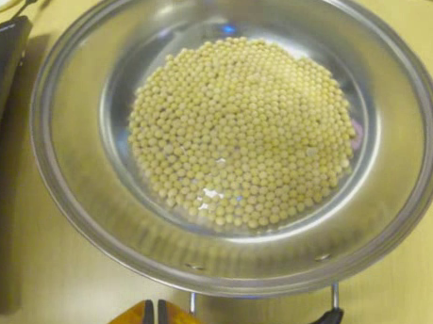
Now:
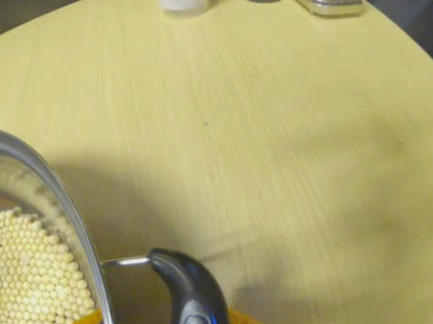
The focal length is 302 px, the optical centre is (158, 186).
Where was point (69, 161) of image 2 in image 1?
hidden
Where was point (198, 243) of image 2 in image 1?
hidden
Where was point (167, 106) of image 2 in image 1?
hidden
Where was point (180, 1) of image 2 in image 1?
out of view
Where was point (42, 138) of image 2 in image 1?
hidden
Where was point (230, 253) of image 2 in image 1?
hidden
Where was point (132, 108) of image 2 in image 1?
hidden
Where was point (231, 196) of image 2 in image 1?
hidden
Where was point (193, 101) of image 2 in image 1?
hidden
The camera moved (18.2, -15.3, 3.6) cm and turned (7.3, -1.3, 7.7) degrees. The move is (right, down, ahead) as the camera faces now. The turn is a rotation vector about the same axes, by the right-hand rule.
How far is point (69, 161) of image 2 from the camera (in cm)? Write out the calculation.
In image 1: hidden, so can't triangulate
Depth ≈ 25.9 cm
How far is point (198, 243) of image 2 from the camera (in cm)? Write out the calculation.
In image 1: hidden, so can't triangulate
Depth ≈ 19.6 cm
